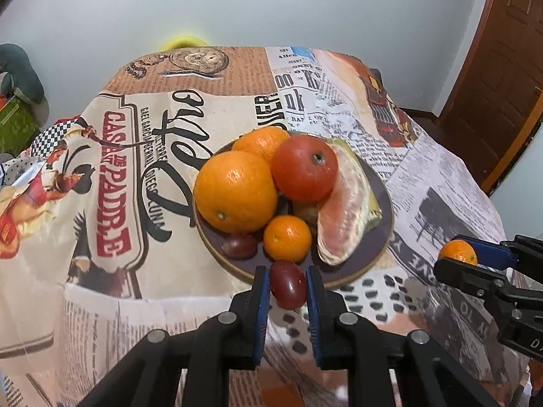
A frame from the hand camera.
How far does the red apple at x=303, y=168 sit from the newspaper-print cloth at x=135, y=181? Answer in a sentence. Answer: Between the newspaper-print cloth and the red apple, the distance is 19.3 centimeters.
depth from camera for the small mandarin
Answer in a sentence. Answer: The photo places the small mandarin at a depth of 17.1 centimeters.
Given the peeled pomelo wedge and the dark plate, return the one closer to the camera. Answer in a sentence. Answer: In the comparison between the peeled pomelo wedge and the dark plate, the closer to the camera is the peeled pomelo wedge.
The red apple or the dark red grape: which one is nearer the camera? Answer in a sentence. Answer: Measured from the camera, the closer of the red apple and the dark red grape is the dark red grape.
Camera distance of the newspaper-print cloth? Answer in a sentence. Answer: The estimated depth of the newspaper-print cloth from the camera is 22.1 centimeters.
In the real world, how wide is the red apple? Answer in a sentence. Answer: The span of the red apple from edge to edge is 4.8 centimeters.
